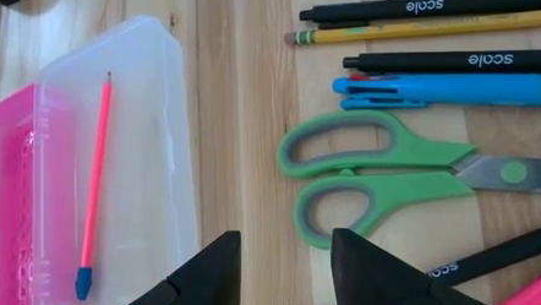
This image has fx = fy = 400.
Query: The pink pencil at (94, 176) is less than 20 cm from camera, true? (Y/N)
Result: N
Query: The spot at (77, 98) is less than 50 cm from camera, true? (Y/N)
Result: Y
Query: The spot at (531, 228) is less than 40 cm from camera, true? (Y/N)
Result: Y
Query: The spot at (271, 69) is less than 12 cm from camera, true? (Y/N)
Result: N
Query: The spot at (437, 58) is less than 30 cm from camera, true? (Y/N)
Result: Y
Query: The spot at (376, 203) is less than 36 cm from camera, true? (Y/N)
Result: Y
